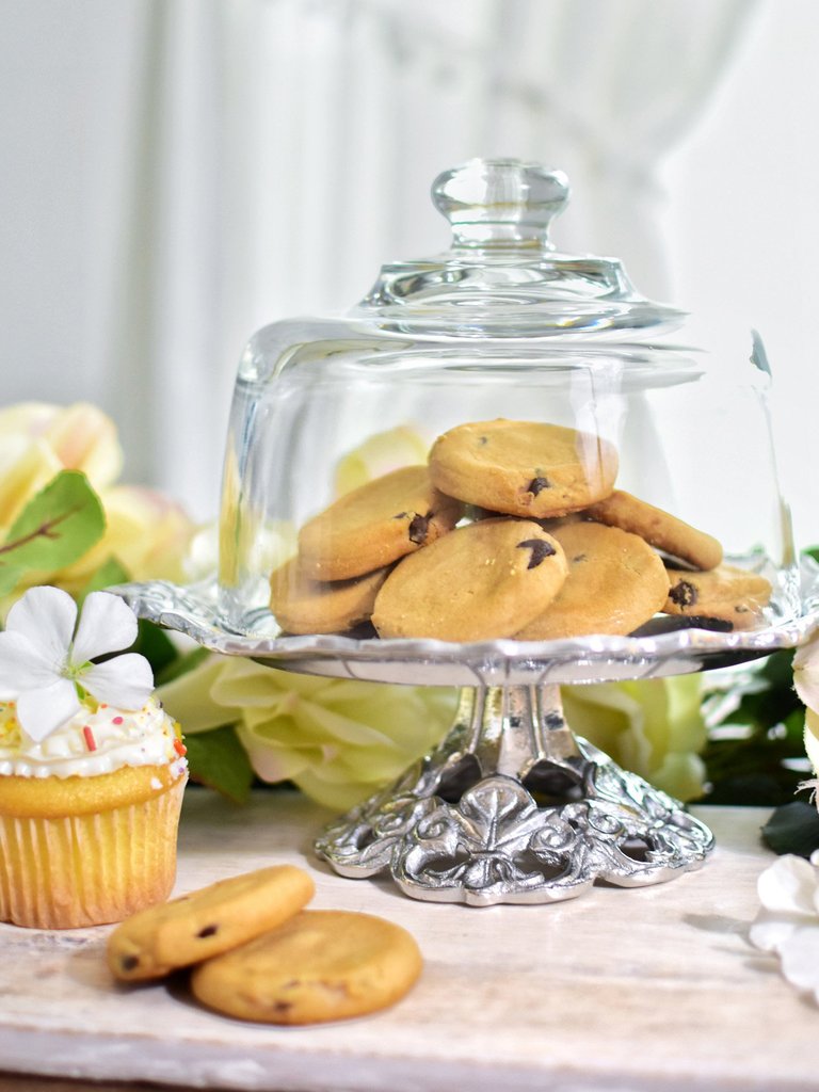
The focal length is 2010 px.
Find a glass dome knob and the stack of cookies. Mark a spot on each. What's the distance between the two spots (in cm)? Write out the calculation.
Glass dome knob: pixel (500, 202), depth ≈ 64.2 cm
Stack of cookies: pixel (507, 549), depth ≈ 57.7 cm
Difference across the image ≈ 11.1 cm
Depth difference = 64.2 − 57.7 = 6.5 cm
Straight-line distance = √(difference across the image² + depth difference²) = √(11.1² + 6.5²) = 12.9 cm
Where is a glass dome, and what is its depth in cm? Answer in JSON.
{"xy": [500, 452], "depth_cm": 59.8}
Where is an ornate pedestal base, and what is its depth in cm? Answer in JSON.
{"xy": [515, 814], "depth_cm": 61.1}
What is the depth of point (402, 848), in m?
0.609
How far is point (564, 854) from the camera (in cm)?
60.1
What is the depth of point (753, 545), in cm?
65.9
